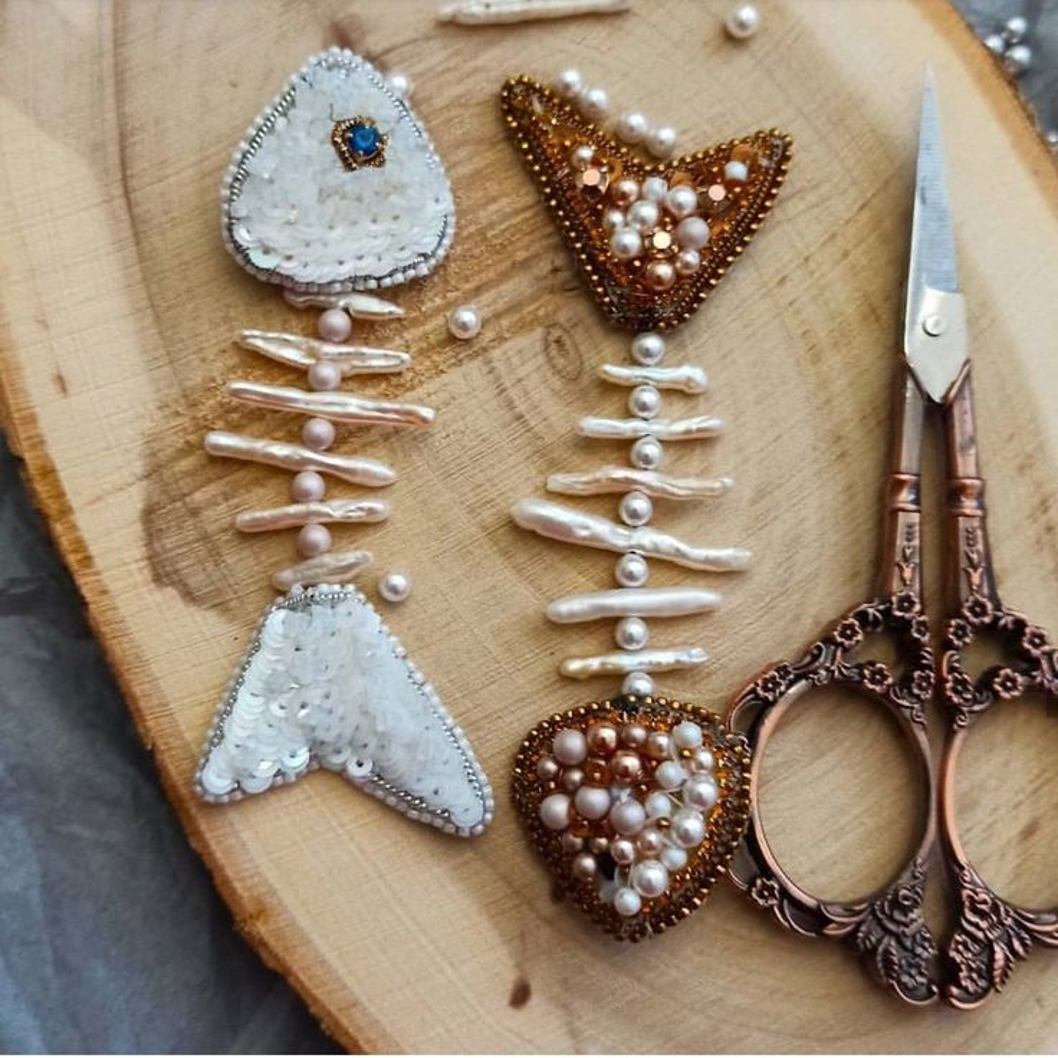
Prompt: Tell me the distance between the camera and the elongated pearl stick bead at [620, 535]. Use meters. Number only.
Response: 0.191

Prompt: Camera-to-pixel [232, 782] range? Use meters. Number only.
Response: 0.180

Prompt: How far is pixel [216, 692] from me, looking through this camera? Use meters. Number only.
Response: 0.183

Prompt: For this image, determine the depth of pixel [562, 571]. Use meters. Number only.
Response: 0.191

